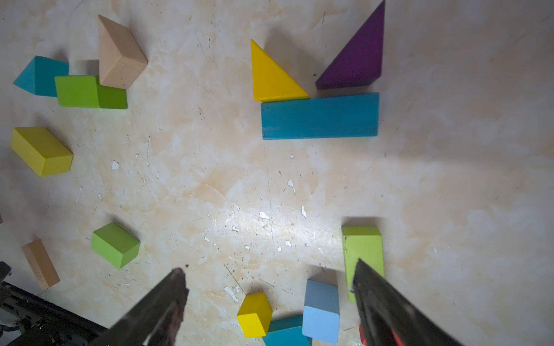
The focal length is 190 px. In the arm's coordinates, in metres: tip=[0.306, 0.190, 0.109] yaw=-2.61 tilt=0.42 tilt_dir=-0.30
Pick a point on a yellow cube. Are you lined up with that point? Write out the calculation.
Yellow cube: at (254, 314)
Where the gripper would land: (301, 208)
Offset right in the picture ≈ -0.040 m
Offset up in the picture ≈ -0.099 m
Picture right, in the arm's axes = (cos(yaw), sin(yaw)) = (cos(-2.61), sin(-2.61)) = (-0.862, -0.507)
Picture up, in the arm's axes = (-sin(yaw), cos(yaw)) = (0.507, -0.862)
Move = offset right * picture right + offset up * picture up = -0.040 * (-0.862, -0.507) + (-0.099) * (0.507, -0.862) = (-0.016, 0.106) m
New position = tip + move = (0.306, 0.190) + (-0.016, 0.106) = (0.290, 0.296) m
Distance to move = sqrt((-0.016)^2 + 0.106^2) = 0.107 m
Lined up (within 0.02 m)? 0.107 >= 0.02, so no
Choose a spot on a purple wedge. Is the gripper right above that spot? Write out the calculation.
Purple wedge: at (357, 59)
Where the gripper would land: (301, 208)
Offset right in the picture ≈ 0.038 m
Offset up in the picture ≈ 0.112 m
Picture right, in the arm's axes = (cos(yaw), sin(yaw)) = (cos(-2.61), sin(-2.61)) = (-0.862, -0.507)
Picture up, in the arm's axes = (-sin(yaw), cos(yaw)) = (0.507, -0.862)
Move = offset right * picture right + offset up * picture up = 0.038 * (-0.862, -0.507) + 0.112 * (0.507, -0.862) = (0.024, -0.116) m
New position = tip + move = (0.306, 0.190) + (0.024, -0.116) = (0.330, 0.074) m
Distance to move = sqrt(0.024^2 + (-0.116)^2) = 0.118 m
Lined up (within 0.02 m)? 0.118 >= 0.02, so no
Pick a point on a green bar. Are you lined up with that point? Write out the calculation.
Green bar: at (362, 248)
Where the gripper would land: (301, 208)
Offset right in the picture ≈ 0.055 m
Offset up in the picture ≈ -0.022 m
Picture right, in the arm's axes = (cos(yaw), sin(yaw)) = (cos(-2.61), sin(-2.61)) = (-0.862, -0.507)
Picture up, in the arm's axes = (-sin(yaw), cos(yaw)) = (0.507, -0.862)
Move = offset right * picture right + offset up * picture up = 0.055 * (-0.862, -0.507) + (-0.022) * (0.507, -0.862) = (-0.059, -0.009) m
New position = tip + move = (0.306, 0.190) + (-0.059, -0.009) = (0.247, 0.181) m
Distance to move = sqrt((-0.059)^2 + (-0.009)^2) = 0.060 m
Lined up (within 0.02 m)? 0.060 >= 0.02, so no
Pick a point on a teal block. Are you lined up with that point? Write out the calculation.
Teal block: at (284, 332)
Where the gripper would land: (301, 208)
Offset right in the picture ≈ -0.012 m
Offset up in the picture ≈ -0.124 m
Picture right, in the arm's axes = (cos(yaw), sin(yaw)) = (cos(-2.61), sin(-2.61)) = (-0.862, -0.507)
Picture up, in the arm's axes = (-sin(yaw), cos(yaw)) = (0.507, -0.862)
Move = offset right * picture right + offset up * picture up = -0.012 * (-0.862, -0.507) + (-0.124) * (0.507, -0.862) = (-0.053, 0.113) m
New position = tip + move = (0.306, 0.190) + (-0.053, 0.113) = (0.253, 0.303) m
Distance to move = sqrt((-0.053)^2 + 0.113^2) = 0.125 m
Lined up (within 0.02 m)? 0.125 >= 0.02, so no
